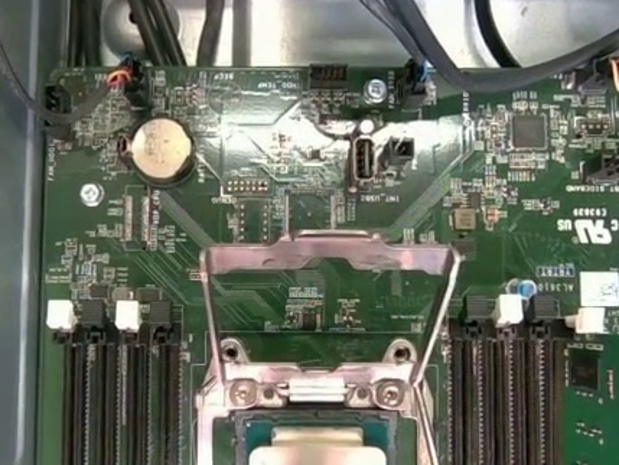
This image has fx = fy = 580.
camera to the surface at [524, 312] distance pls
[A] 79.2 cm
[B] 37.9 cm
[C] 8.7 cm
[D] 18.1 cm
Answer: [D] 18.1 cm
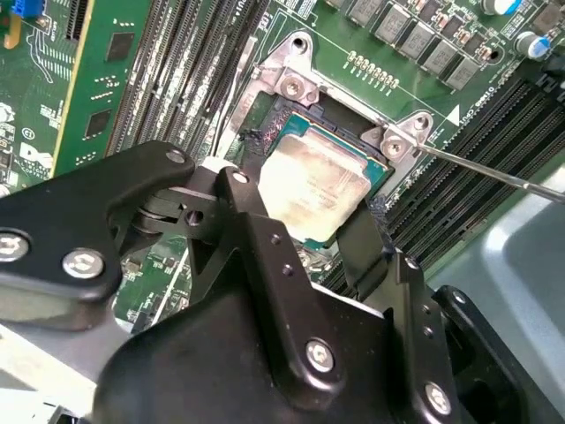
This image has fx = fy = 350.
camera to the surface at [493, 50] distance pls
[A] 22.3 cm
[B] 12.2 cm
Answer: [B] 12.2 cm
